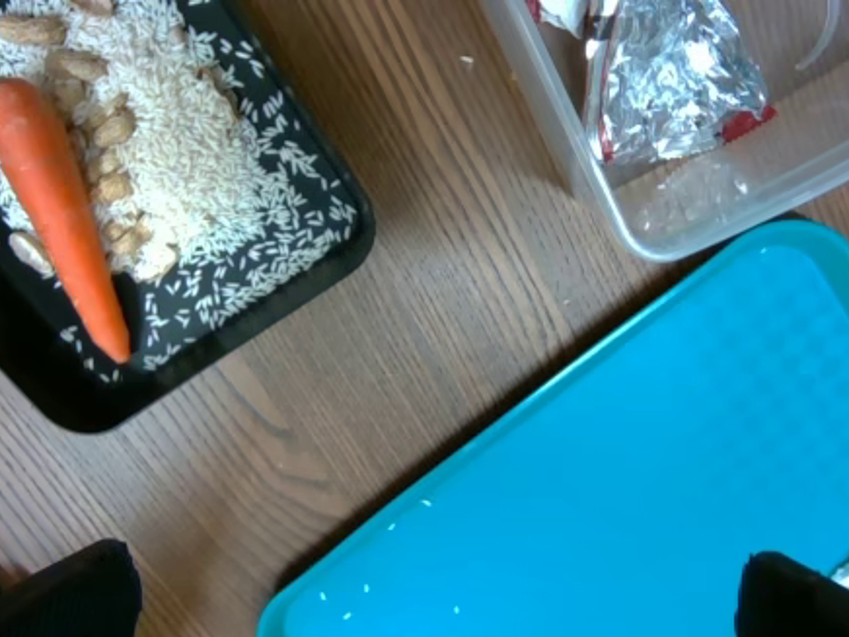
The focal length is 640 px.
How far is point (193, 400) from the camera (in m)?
0.345
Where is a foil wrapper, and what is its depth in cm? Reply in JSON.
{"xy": [674, 84], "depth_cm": 28.2}
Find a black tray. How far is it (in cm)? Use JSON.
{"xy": [12, 312], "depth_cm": 31.1}
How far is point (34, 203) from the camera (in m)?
0.275
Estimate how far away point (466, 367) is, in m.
0.351
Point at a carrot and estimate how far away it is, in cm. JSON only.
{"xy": [20, 123], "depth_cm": 25.9}
